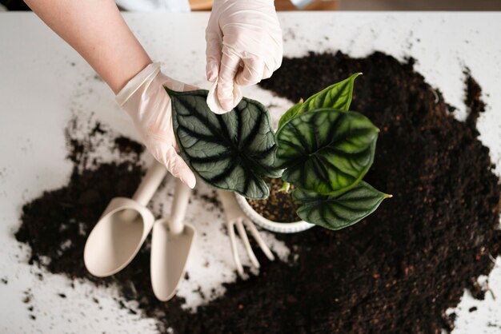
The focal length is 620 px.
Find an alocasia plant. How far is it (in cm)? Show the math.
Position in the image: (287, 153)
Edge pixels: (174, 125), (390, 196)
Apparent span = sqrt((390 - 174)**2 + (196 - 125)**2) = 227 px
True span ~ 23.0 cm
Depth = focal length * true span / apparent span = 620 * 23.0 / 227 = 62.8 cm
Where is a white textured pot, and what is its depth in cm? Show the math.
Position in the image: (270, 223)
Edge pixels: (237, 202), (310, 228)
Apparent span = sqrt((310 - 237)**2 + (228 - 202)**2) = 77 px
True span ~ 10.1 cm
Depth = focal length * true span / apparent span = 620 * 10.1 / 77 = 81.3 cm
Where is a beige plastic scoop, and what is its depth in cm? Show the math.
Position in the image: (170, 247)
Edge pixels: (161, 300), (182, 183)
Apparent span = sqrt((182 - 161)**2 + (300 - 183)**2) = 119 px
True span ~ 16.2 cm
Depth = focal length * true span / apparent span = 620 * 16.2 / 119 = 84.4 cm
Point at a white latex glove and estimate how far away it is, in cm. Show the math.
Position in the image: (156, 117)
Edge pixels: (140, 73), (191, 188)
Apparent span = sqrt((191 - 140)**2 + (188 - 73)**2) = 126 px
True span ~ 15.9 cm
Depth = focal length * true span / apparent span = 620 * 15.9 / 126 = 78.2 cm
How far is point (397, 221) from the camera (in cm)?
86.4
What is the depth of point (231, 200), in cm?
84.2
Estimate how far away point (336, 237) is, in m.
0.865
